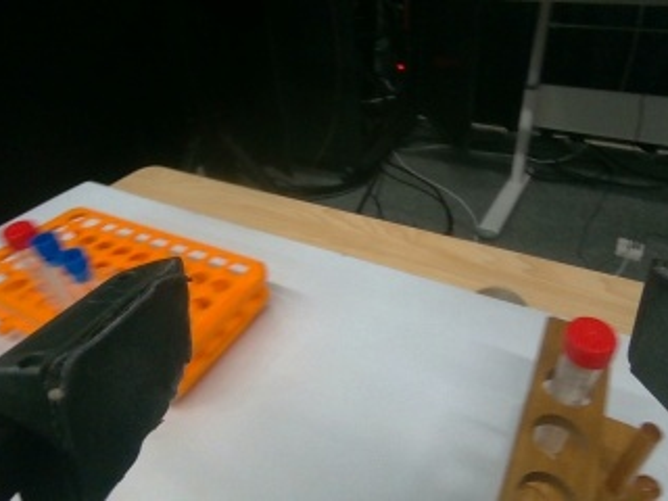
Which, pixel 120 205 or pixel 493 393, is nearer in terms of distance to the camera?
pixel 493 393

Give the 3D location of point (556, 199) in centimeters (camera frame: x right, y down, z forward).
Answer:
(81.7, -18.8, 161.4)

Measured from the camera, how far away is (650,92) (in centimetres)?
154.9

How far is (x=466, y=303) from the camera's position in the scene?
1.249ft

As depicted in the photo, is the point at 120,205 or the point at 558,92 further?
the point at 558,92

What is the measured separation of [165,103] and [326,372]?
55.31 inches

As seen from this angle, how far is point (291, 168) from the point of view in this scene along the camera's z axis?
1.702 m

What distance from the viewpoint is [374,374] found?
13.15 inches

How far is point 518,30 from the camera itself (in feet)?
5.851

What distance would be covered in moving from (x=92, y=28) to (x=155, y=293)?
4.637 feet

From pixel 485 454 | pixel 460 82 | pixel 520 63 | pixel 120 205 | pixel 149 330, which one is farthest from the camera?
pixel 520 63

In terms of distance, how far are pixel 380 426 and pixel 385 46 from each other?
191.1 centimetres

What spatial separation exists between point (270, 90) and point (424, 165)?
28.68 inches

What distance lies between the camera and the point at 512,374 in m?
0.321

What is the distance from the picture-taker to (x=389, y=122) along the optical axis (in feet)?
6.306

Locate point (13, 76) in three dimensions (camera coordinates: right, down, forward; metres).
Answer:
(-0.706, -0.386, 1.042)

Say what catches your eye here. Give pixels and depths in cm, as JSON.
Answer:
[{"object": "wooden rack", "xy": [575, 447], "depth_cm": 18.9}, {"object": "orange tube rack", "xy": [228, 307], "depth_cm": 34.4}, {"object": "red-capped tube", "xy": [583, 362], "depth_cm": 18.0}]

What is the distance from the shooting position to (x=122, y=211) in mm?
556
